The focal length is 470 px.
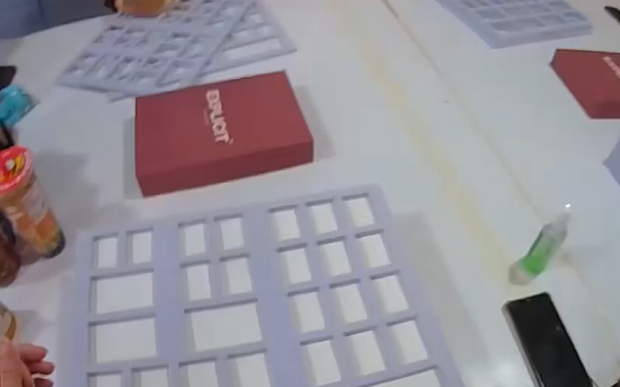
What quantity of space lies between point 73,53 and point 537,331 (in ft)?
3.917

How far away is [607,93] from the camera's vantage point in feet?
3.136

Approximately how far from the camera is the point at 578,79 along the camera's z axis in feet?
3.267

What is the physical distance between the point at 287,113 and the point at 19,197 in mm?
478

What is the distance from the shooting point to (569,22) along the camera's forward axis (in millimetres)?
1199

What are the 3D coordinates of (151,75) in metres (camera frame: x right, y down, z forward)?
(-0.365, -0.264, 1.001)

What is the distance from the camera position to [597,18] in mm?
1312

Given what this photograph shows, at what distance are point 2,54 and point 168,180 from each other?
2.777ft

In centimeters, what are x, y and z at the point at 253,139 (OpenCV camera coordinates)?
(-9.7, -9.1, 79.0)

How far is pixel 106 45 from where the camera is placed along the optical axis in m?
1.081

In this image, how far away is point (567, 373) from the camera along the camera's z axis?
1.759 feet

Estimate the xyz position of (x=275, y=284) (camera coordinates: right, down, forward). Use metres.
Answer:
(-0.043, 0.108, 0.554)

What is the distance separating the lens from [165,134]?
0.792 metres

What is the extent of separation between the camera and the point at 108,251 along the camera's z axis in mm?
577

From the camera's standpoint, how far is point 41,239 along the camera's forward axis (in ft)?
2.119

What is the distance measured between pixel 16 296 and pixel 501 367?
725 mm
